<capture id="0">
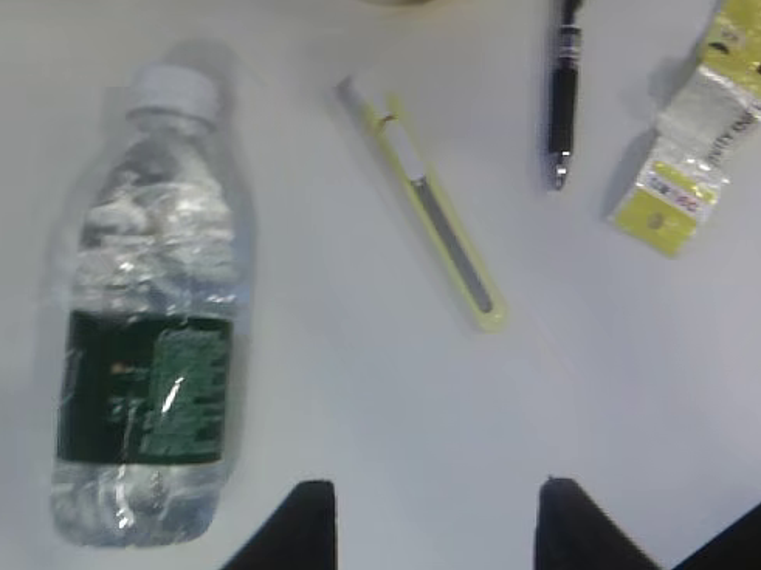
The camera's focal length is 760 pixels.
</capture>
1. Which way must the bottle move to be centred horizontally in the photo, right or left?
right
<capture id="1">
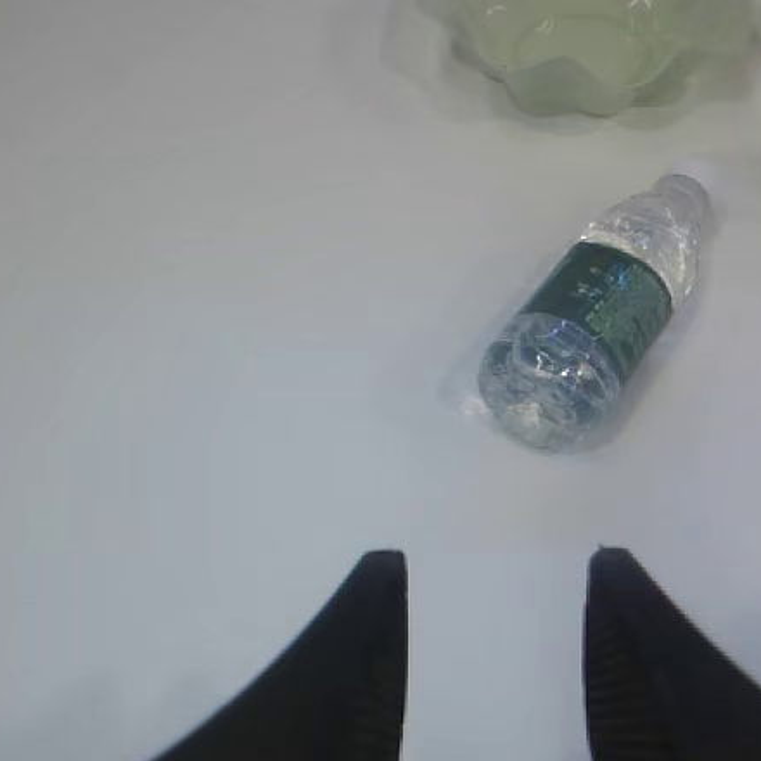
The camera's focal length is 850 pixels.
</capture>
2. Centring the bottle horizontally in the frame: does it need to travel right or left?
left
